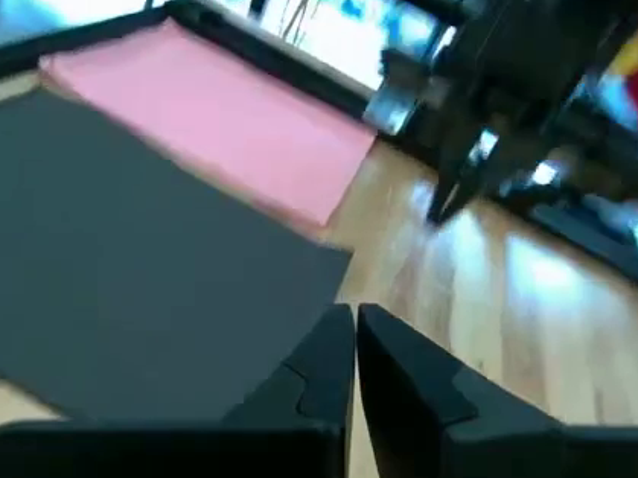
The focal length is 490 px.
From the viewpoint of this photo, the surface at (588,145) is 296 mm away.
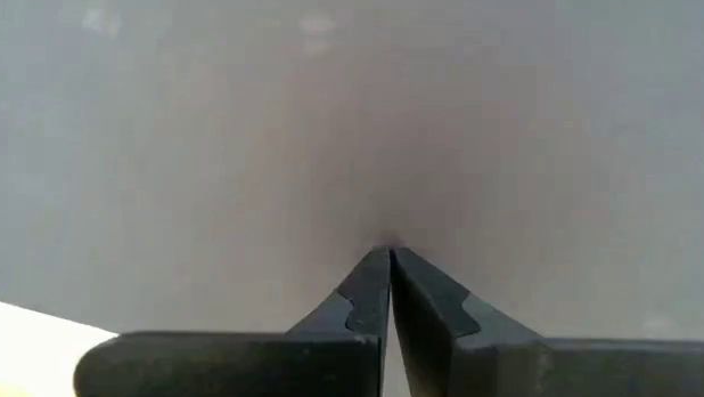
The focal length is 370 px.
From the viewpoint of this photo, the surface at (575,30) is 85 mm away.
